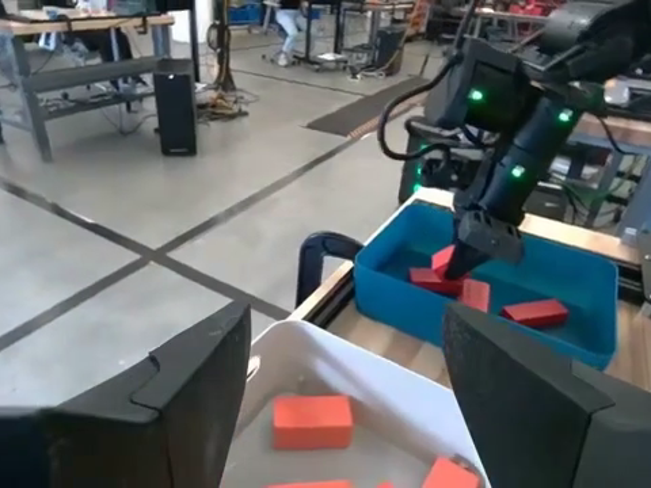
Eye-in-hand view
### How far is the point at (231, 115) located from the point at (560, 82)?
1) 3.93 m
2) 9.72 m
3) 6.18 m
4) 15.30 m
1

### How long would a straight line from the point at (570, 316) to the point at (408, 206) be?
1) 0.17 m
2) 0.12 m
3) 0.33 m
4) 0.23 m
4

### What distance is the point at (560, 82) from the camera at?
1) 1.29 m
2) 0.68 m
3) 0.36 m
3

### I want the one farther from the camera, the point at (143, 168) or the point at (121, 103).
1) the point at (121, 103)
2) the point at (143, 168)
1

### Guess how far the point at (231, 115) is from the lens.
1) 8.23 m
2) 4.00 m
2

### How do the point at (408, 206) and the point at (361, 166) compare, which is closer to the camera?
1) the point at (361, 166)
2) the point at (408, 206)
2

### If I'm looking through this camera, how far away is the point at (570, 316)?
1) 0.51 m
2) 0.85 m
1

